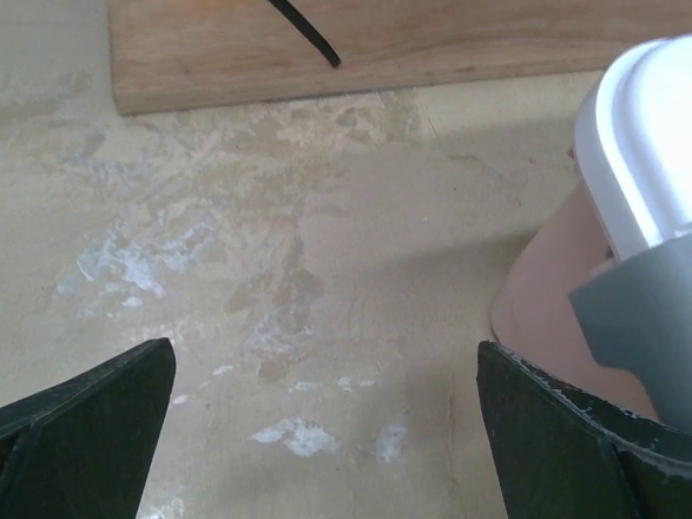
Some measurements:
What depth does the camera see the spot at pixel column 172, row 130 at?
281mm

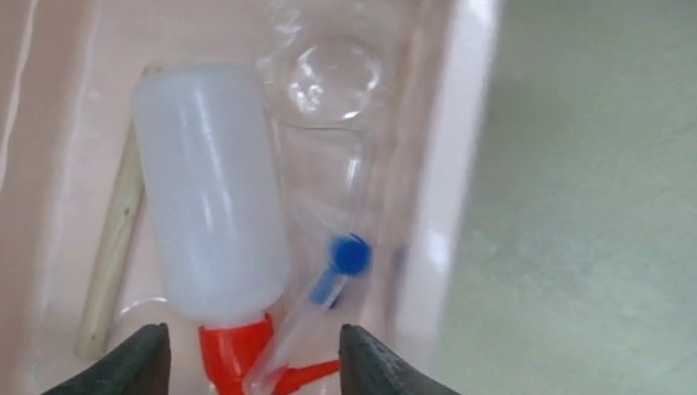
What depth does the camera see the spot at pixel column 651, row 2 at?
303mm

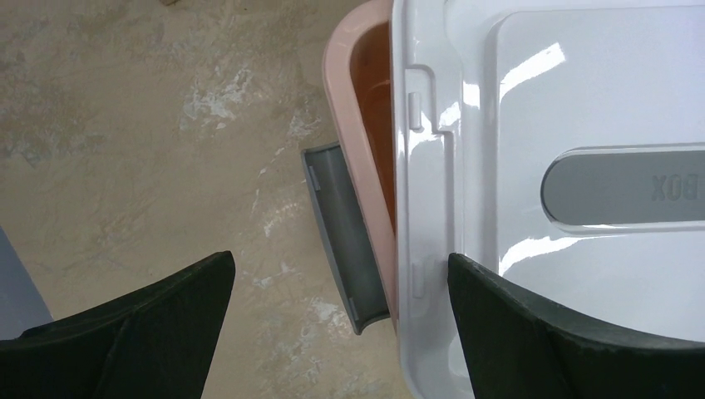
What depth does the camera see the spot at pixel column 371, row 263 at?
187mm

